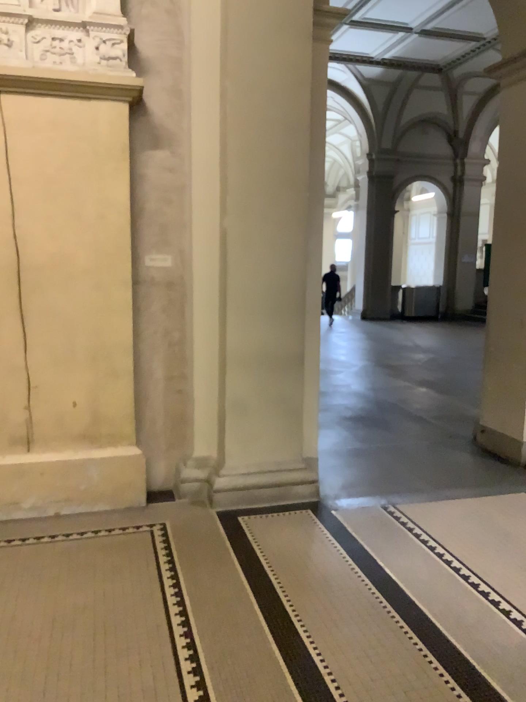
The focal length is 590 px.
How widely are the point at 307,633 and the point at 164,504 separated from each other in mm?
1584

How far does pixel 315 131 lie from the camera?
3.91m

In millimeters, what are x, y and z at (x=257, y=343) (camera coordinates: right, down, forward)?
(-29, -3, 3832)

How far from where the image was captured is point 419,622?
2.62 m

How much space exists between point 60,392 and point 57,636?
5.06 ft

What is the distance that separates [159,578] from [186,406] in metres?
1.34

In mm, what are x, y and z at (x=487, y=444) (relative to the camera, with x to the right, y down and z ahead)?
(1810, 809, 4750)

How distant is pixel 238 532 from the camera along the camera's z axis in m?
3.50

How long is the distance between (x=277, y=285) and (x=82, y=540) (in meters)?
1.93

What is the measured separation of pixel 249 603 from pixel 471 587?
1093 mm

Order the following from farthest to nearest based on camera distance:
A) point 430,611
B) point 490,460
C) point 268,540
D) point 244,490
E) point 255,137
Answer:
point 490,460 → point 244,490 → point 255,137 → point 268,540 → point 430,611

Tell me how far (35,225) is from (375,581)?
2737 mm

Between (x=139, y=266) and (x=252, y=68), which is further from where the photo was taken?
(x=139, y=266)

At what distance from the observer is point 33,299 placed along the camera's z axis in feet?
11.7

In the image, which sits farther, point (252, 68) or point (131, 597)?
point (252, 68)

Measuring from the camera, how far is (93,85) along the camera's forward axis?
3.48 meters

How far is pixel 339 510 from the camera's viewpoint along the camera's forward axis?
12.6 feet

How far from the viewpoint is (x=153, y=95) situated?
3742mm

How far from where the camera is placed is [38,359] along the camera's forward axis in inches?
142

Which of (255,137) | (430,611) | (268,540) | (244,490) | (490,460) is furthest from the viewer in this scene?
(490,460)

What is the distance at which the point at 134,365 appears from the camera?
4.03m

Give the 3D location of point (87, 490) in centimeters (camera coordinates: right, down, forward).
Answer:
(-110, 93, 375)
